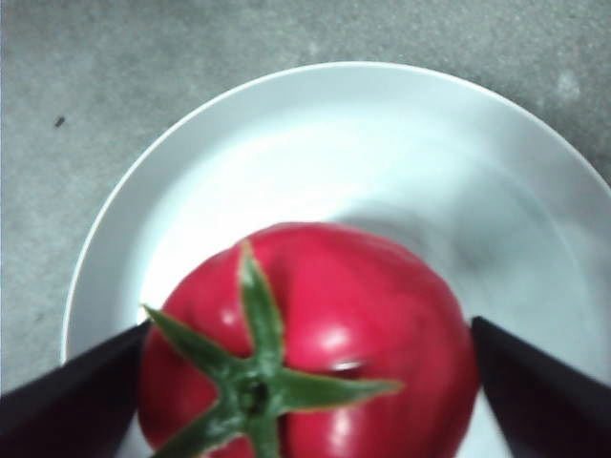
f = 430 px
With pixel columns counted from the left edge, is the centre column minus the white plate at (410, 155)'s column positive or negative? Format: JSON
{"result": "negative"}
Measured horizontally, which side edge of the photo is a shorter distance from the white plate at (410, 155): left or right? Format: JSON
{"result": "right"}
